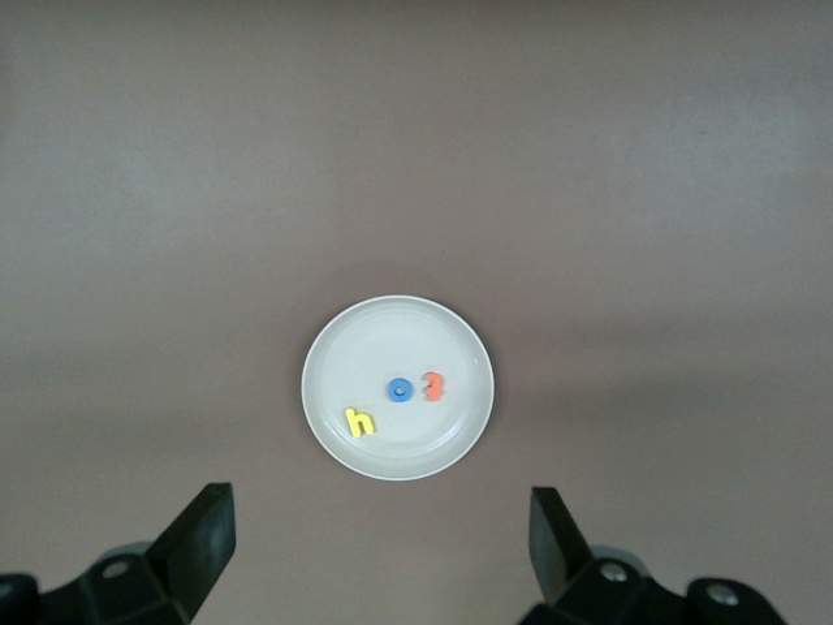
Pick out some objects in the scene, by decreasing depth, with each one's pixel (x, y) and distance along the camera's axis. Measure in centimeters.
- blue letter o: [400, 389], 54.1 cm
- orange number 3: [434, 389], 53.9 cm
- white plate: [395, 387], 53.8 cm

